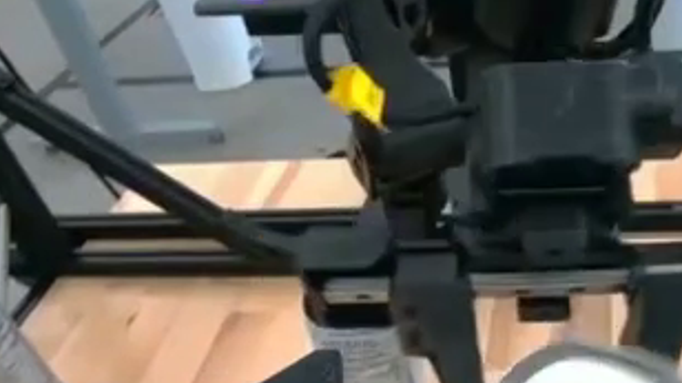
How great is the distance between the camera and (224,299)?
658 mm

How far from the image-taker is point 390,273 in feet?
0.83

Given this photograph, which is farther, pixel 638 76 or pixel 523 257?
pixel 523 257

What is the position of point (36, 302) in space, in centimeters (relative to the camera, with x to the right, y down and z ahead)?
(-27.7, 10.5, 71.9)

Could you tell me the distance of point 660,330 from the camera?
0.23 m

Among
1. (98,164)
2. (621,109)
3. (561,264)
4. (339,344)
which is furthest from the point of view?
(98,164)

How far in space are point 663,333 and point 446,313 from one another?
0.08 meters

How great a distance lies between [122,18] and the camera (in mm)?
3721

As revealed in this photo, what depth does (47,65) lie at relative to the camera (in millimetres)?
3247

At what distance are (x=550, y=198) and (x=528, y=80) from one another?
5.0 cm

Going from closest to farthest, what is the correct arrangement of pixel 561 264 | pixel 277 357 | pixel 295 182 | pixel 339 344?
1. pixel 561 264
2. pixel 339 344
3. pixel 277 357
4. pixel 295 182

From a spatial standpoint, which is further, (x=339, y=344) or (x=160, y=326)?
(x=160, y=326)

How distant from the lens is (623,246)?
0.25m

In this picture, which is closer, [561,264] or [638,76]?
[638,76]

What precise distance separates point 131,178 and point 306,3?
476 mm

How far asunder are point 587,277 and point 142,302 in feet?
1.69

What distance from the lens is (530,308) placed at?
0.870 ft

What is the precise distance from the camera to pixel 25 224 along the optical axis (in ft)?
2.33

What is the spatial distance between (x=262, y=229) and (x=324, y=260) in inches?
16.33

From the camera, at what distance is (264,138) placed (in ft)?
8.59

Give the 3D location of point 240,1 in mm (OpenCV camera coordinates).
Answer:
(-134, -265, 1076)

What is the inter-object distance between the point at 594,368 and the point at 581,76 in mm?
98

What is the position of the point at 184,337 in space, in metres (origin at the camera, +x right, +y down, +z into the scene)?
(-0.129, 0.125, 0.632)
